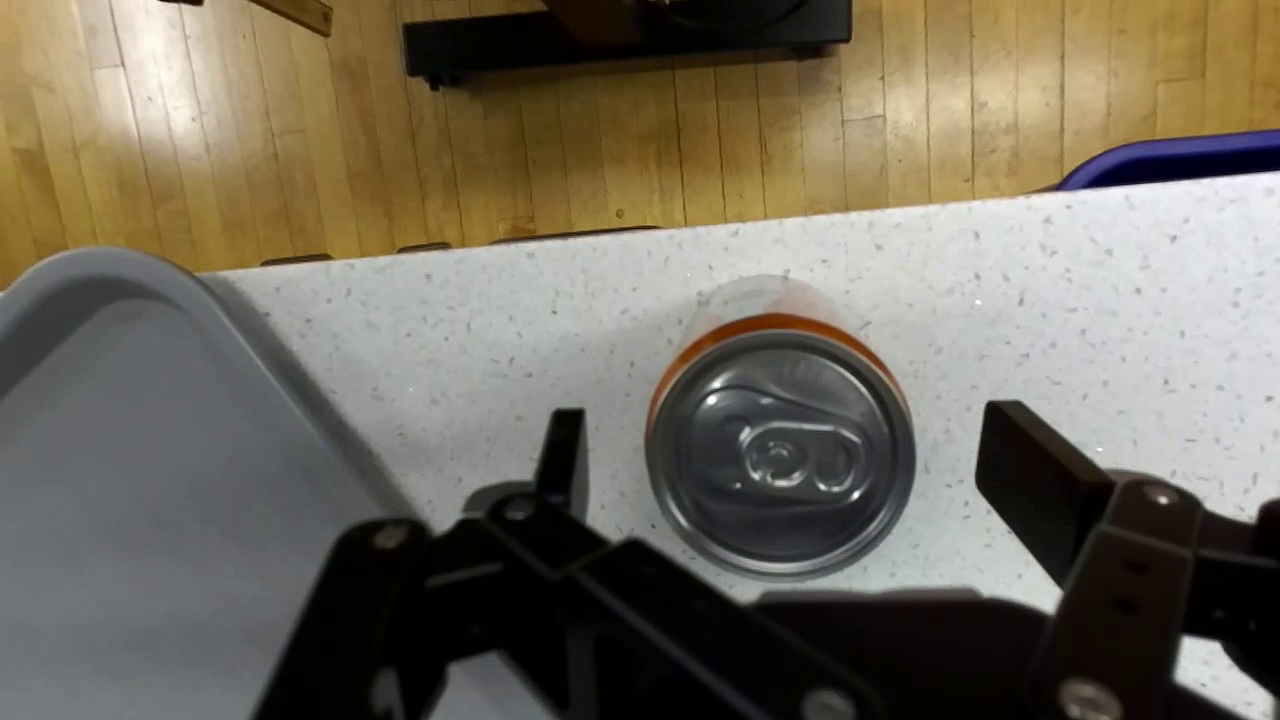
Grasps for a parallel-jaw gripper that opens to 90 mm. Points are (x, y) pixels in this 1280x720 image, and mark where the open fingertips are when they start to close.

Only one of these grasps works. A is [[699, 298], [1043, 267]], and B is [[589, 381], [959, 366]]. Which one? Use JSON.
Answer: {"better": "B", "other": "finger_hits_object"}

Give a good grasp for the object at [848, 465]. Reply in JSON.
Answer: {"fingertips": [[615, 434], [936, 395]]}

